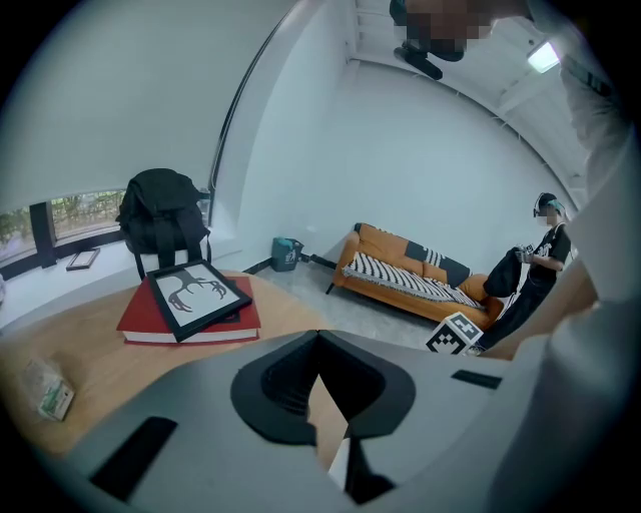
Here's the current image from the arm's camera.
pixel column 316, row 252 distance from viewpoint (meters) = 1.8
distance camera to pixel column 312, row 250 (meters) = 1.8
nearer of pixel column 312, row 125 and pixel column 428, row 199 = pixel column 312, row 125
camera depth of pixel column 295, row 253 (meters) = 1.4
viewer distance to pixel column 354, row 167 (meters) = 1.4
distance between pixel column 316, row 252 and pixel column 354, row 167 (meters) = 1.1
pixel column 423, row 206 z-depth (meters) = 1.4
